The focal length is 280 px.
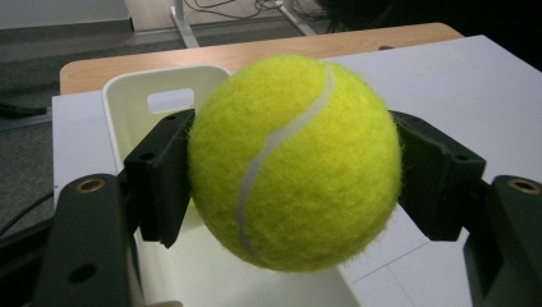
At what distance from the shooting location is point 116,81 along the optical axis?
21.2cm

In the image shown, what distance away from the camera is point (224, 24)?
1.873 metres

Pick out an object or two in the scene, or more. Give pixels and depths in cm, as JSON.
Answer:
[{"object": "fuzzy yellow-green tennis ball", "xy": [290, 159], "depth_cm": 7.2}]

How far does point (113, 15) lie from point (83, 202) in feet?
6.276

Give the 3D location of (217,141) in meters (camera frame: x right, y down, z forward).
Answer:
(-0.015, -0.004, 0.080)

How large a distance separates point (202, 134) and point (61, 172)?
249 millimetres

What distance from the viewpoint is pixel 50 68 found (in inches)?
53.04

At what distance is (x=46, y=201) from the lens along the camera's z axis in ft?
3.056

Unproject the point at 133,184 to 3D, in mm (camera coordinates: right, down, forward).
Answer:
(-38, 9, 77)

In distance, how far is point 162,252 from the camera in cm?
22.4

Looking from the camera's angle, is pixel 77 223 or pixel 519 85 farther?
pixel 519 85

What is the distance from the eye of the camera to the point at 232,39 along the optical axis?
1.781m

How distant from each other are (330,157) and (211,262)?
7.39 inches

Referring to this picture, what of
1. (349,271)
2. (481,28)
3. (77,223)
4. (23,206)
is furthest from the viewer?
(481,28)

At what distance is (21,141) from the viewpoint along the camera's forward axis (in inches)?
41.40

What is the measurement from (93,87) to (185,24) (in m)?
1.532

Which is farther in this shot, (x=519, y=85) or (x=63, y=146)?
(x=519, y=85)

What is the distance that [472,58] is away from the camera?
1.771 ft
